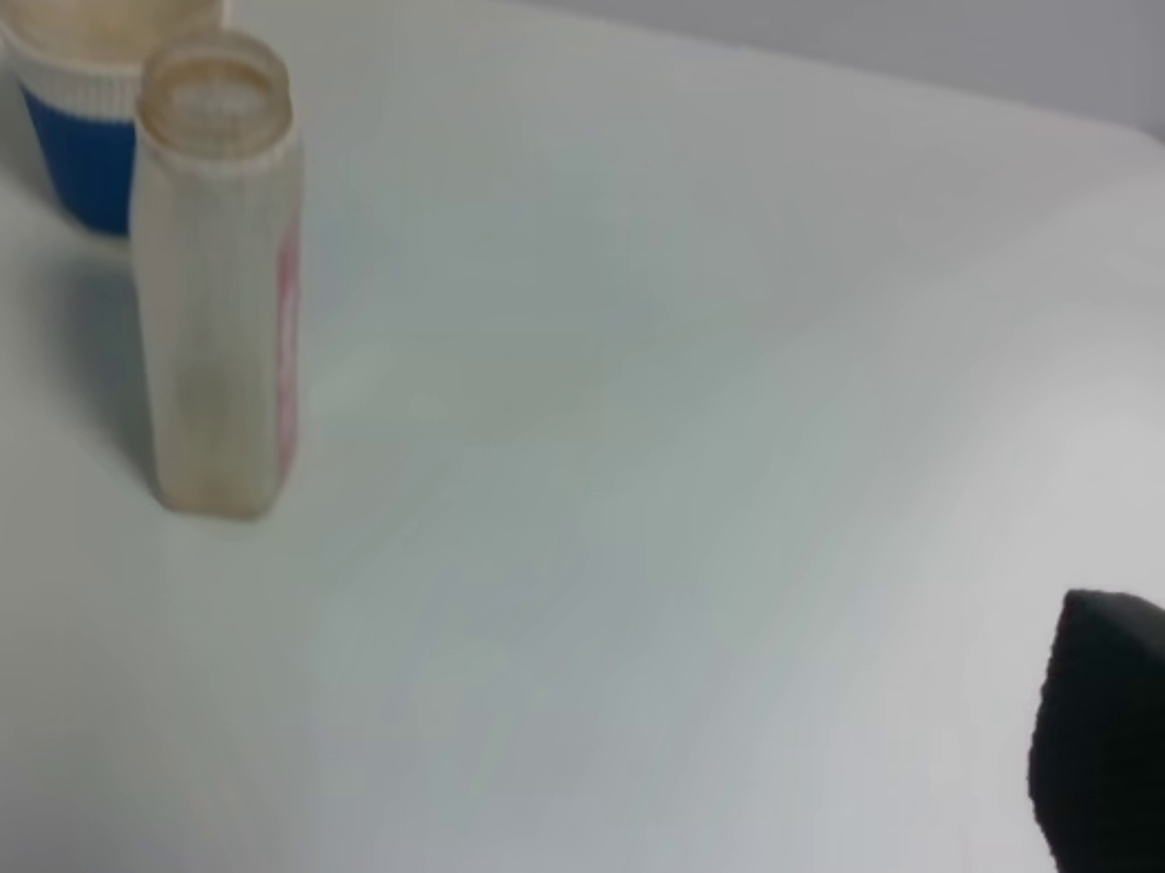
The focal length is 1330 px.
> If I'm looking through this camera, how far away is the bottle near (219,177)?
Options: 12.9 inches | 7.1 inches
12.9 inches
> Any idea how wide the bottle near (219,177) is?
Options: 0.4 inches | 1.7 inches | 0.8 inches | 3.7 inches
1.7 inches
